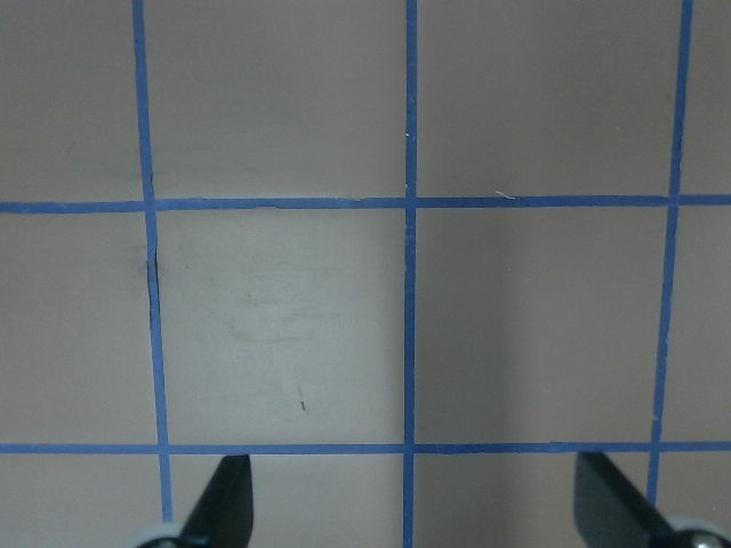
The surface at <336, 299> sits 49.7 cm from the camera.
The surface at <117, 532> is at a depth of 52.9 cm.
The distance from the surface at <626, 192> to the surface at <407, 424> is 29.8 cm.
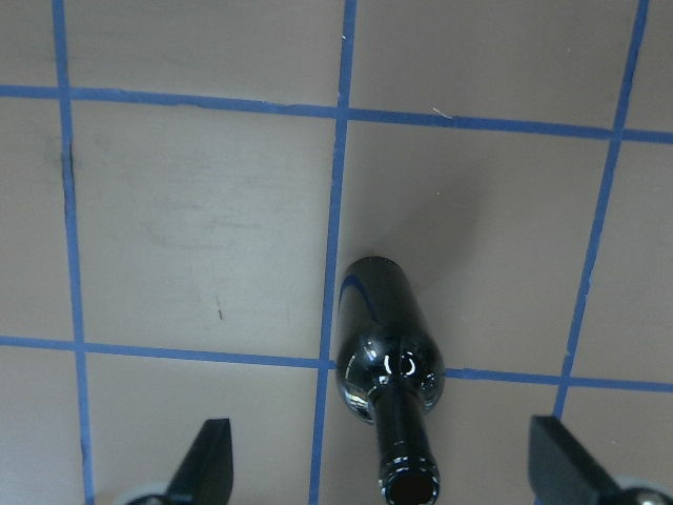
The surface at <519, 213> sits 44.3 cm from the camera.
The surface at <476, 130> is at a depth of 42.5 cm.
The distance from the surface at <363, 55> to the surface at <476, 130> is 11.8 cm.
